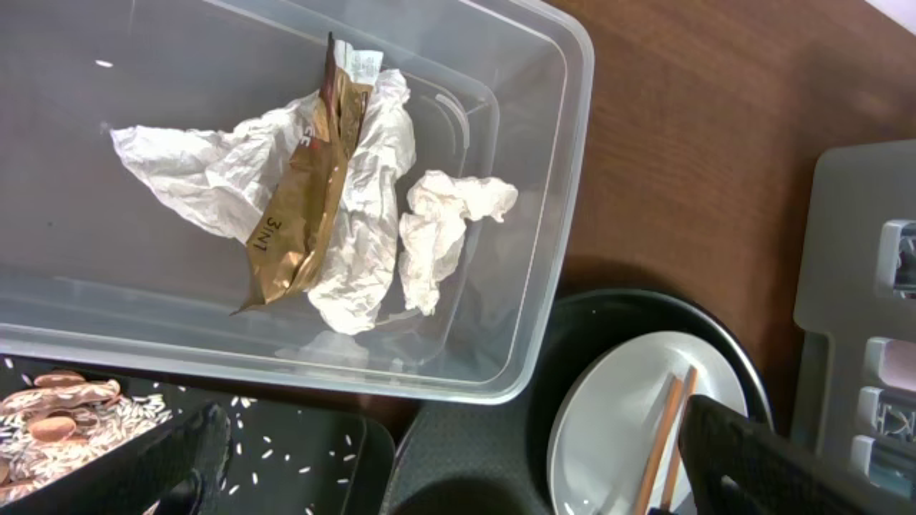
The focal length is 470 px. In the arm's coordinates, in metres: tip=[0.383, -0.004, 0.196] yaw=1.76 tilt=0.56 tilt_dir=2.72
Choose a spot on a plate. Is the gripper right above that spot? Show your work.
Plate: at (603, 435)
Going straight down, the gripper lands at: (353, 317)
Offset right in the image ≈ 0.193 m
Offset up in the image ≈ -0.103 m
Image right, in the arm's axes = (cos(yaw), sin(yaw)) = (cos(1.76), sin(1.76)) = (-0.188, 0.982)
Image up, in the arm's axes = (-sin(yaw), cos(yaw)) = (-0.982, -0.188)
Move = offset right × image right + offset up × image up = 0.193 × (-0.188, 0.982) + (-0.103) × (-0.982, -0.188) = (0.065, 0.209) m
New position = tip + move = (0.383, -0.004) + (0.065, 0.209) = (0.448, 0.205) m
Distance to move = √(0.065² + 0.209²) = 0.219 m
Lined up (within 0.02 m)? 0.219 ≥ 0.02, so no
